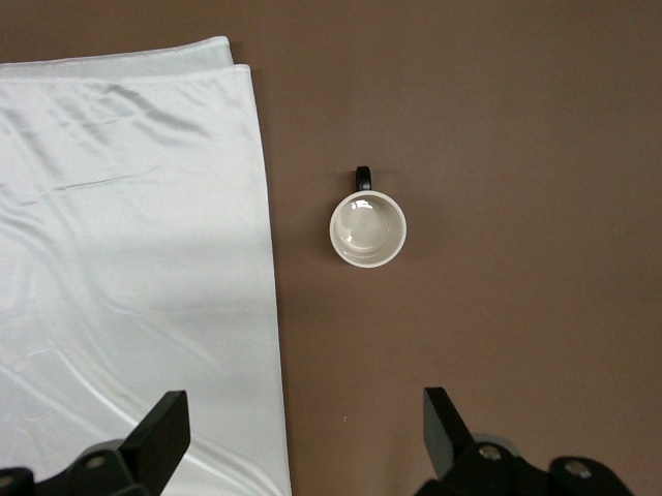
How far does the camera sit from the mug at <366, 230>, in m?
About 0.571 m.
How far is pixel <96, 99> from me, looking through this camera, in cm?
About 54.9 cm.
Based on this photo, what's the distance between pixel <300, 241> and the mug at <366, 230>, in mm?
About 96 mm.
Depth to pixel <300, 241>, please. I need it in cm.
About 58.1 cm.
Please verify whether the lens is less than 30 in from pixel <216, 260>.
Yes.
